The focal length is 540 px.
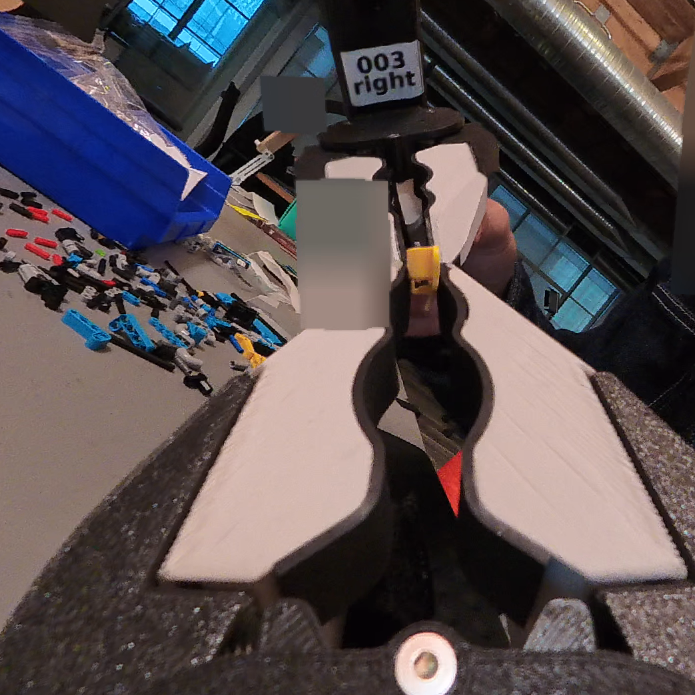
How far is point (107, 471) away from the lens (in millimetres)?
280

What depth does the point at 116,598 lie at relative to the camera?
0.222ft

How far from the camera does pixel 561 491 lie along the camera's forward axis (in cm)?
7.1

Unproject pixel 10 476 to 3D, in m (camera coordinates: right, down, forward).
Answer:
(-0.131, 0.050, 0.245)

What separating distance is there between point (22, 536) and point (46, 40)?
22.64 inches

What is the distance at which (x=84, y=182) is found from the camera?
541 millimetres

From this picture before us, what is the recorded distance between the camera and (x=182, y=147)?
0.712 m

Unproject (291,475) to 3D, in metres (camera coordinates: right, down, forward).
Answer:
(-0.007, 0.018, 0.079)

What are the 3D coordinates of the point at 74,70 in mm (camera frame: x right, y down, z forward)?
(-273, -289, 594)

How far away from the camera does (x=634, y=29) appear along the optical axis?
3.651 m

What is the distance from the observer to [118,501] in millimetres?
79

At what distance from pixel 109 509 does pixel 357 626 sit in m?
0.238

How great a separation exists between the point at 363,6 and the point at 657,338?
0.277 metres

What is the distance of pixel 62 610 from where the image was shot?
0.221 ft

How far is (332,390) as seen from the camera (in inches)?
3.65
